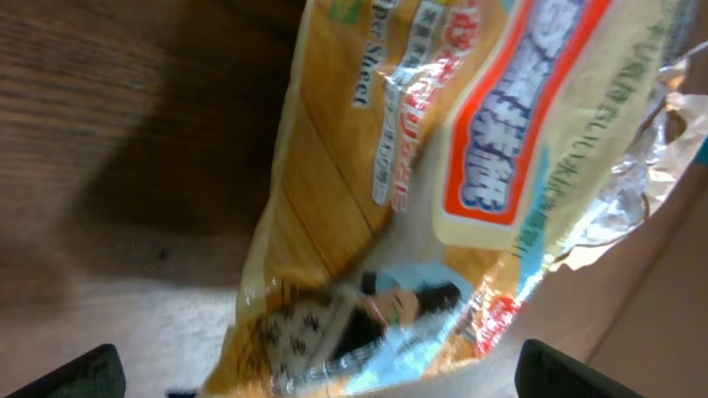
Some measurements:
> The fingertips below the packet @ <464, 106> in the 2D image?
Yes.
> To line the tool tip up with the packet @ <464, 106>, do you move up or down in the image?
Up.
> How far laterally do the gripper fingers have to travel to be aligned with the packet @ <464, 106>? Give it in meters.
Right: 0.035 m.
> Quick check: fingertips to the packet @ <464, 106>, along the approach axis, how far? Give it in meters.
0.027 m.
